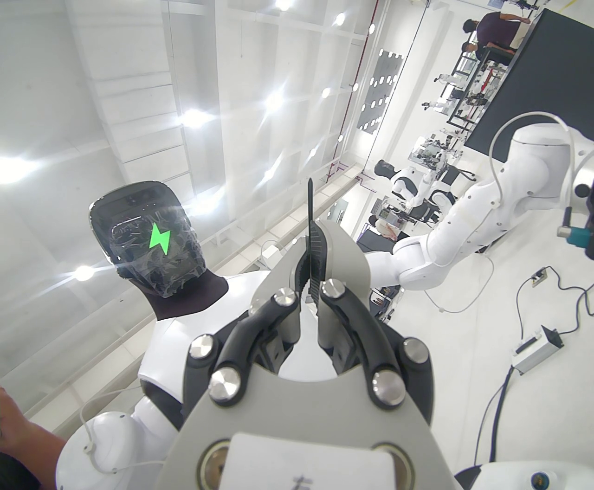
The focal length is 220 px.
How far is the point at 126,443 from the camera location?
26.3cm

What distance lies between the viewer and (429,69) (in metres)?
4.527

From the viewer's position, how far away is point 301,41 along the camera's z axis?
3.355 meters

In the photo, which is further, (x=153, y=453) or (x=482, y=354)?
(x=482, y=354)

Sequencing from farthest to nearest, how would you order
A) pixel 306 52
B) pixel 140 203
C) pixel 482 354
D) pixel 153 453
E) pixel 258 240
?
pixel 258 240, pixel 306 52, pixel 482 354, pixel 140 203, pixel 153 453

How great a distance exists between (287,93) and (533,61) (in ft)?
11.423

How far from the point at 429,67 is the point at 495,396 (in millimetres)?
5699

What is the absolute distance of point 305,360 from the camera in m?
0.373

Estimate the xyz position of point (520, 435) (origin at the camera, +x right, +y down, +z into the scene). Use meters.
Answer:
(0.984, 0.943, 0.910)

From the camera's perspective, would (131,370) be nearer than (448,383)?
No

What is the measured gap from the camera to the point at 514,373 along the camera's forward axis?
118.7 centimetres

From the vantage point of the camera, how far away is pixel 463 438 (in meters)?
1.197

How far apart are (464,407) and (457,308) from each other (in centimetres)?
111.1

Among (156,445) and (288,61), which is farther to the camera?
(288,61)

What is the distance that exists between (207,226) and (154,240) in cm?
364.6

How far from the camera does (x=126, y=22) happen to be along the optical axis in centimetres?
185.9

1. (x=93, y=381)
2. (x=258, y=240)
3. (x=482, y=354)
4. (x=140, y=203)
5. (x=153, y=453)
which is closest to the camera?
(x=153, y=453)

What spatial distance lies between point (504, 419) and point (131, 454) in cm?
163.1

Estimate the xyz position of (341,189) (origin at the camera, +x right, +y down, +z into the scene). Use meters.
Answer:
(0.948, -1.188, 6.021)

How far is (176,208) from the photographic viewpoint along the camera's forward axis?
444 mm

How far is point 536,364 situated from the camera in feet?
3.538

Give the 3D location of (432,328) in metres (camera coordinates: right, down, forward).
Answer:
(1.399, 1.068, 2.455)

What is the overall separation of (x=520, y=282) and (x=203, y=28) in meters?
4.009
